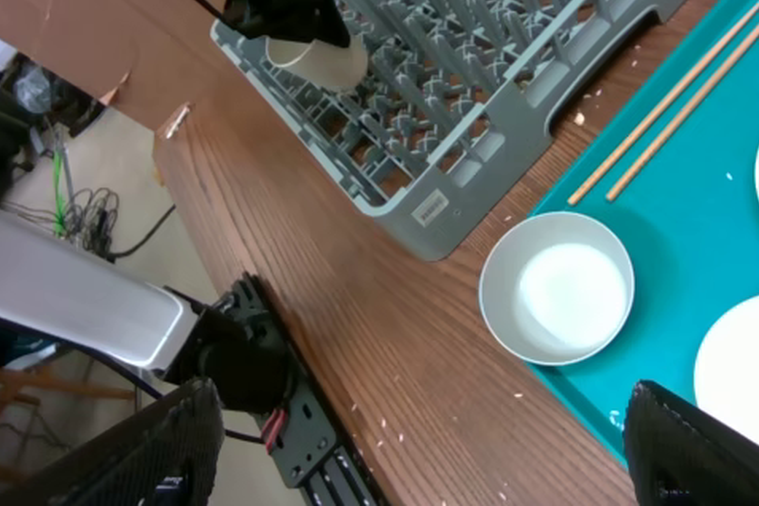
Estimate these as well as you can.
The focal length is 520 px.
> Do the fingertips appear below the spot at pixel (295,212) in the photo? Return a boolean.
True
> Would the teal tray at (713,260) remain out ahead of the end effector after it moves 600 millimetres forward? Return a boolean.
False
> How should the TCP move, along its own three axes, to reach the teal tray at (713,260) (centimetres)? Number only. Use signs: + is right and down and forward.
22.0, 11.9, 26.9
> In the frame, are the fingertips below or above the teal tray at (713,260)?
Below
